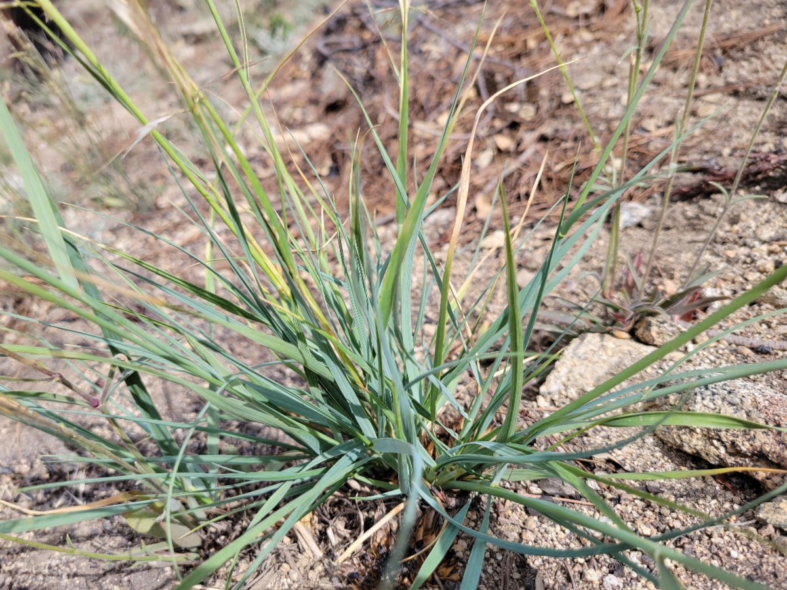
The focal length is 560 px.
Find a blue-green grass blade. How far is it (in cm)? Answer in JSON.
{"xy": [511, 330], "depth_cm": 26.1}
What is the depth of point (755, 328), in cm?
39.1
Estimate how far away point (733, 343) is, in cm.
38.8
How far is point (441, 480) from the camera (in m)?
0.33
